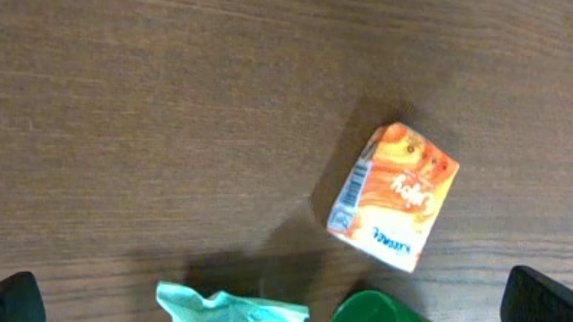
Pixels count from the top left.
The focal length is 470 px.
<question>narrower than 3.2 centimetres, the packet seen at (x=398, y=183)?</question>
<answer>no</answer>
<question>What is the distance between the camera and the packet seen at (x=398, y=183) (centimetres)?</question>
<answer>27.3 centimetres</answer>
